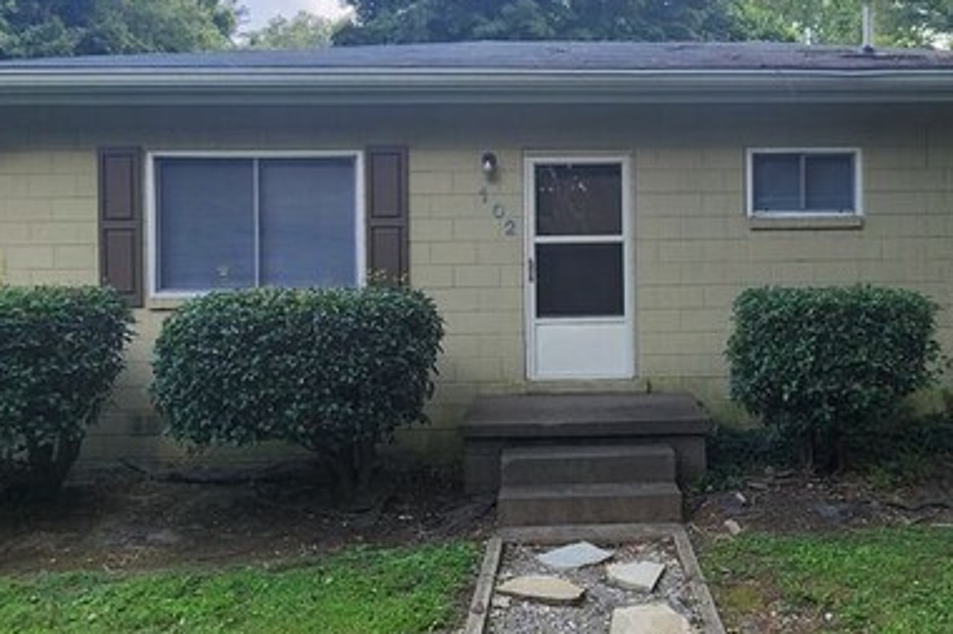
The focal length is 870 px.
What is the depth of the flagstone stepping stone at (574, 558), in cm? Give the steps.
Edge pixels: (539, 564), (610, 549)
Actual size ≈ 36.4 cm
Size in the image = √((610 - 539)² + (564 - 549)²) = 73 px
Depth = focal length · actual size / size in the image = 870 · 36.4 / 73 = 433.8 cm
